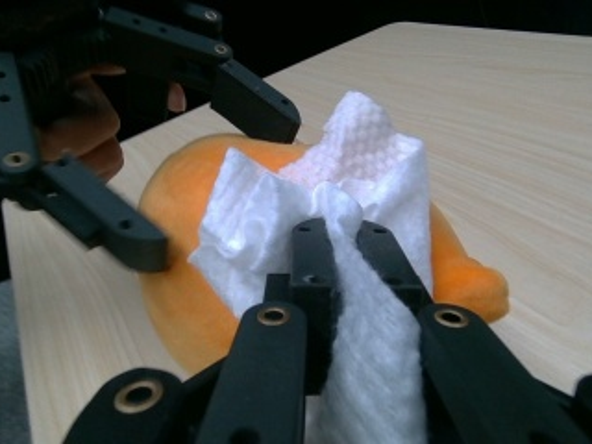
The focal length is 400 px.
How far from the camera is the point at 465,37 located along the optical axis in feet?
1.698

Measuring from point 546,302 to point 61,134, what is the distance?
0.787ft

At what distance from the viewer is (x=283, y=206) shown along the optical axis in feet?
0.333

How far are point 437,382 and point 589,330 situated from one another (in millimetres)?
167

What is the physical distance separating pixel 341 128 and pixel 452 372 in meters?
0.101

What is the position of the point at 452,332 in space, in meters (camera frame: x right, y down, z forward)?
(0.026, 0.018, 0.066)

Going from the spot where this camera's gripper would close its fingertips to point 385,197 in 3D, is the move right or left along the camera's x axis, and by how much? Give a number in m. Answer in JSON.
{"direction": "right", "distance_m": 0.018}

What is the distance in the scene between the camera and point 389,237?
0.314 ft

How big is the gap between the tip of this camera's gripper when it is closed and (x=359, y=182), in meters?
0.032

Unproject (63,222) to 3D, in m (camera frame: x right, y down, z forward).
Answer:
(-0.068, 0.000, 0.117)

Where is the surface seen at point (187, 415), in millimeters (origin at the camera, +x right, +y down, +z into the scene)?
(-16, 29, 61)

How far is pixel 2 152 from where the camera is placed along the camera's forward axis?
11.7 cm

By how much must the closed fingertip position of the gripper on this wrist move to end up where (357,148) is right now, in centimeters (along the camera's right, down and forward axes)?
(1.2, -3.2, 2.7)

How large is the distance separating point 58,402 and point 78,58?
174 mm

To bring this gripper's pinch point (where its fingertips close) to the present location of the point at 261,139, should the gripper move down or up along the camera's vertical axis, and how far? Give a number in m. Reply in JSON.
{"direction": "up", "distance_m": 0.042}

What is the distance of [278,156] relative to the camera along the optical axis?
153 mm

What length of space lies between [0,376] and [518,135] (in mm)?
1399

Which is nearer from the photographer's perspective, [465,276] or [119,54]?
[465,276]

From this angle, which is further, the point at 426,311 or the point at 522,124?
the point at 522,124

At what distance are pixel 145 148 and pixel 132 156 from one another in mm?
17

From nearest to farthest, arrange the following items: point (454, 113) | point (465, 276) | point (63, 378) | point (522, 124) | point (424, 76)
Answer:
1. point (465, 276)
2. point (63, 378)
3. point (522, 124)
4. point (454, 113)
5. point (424, 76)

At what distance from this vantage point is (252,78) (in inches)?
6.50

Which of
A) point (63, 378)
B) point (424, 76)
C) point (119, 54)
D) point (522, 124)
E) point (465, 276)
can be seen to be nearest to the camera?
point (465, 276)

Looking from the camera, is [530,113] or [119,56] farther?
[530,113]

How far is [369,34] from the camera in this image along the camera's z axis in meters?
0.617

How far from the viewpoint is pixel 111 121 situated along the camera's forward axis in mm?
189

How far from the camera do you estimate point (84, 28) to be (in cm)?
15.8
